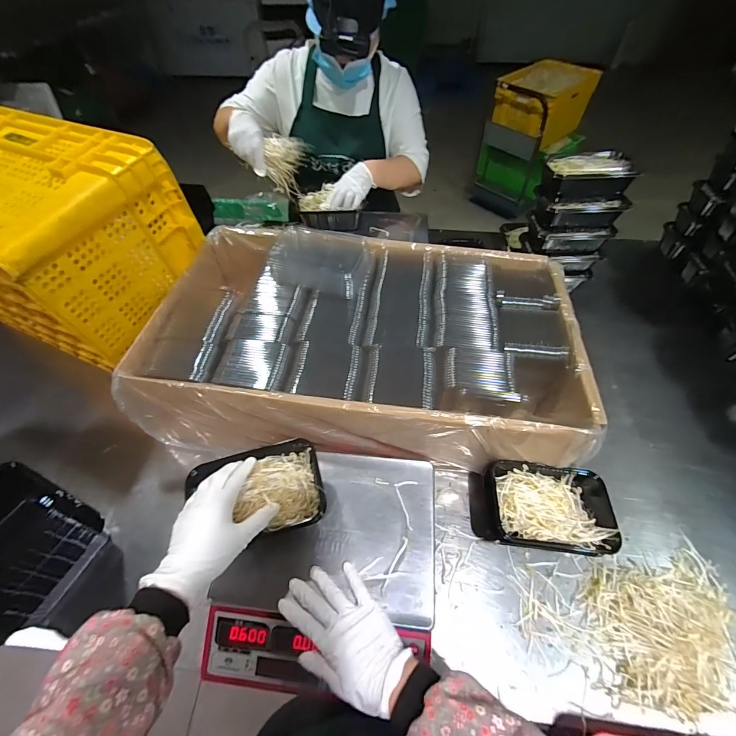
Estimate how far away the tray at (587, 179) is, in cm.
77.0
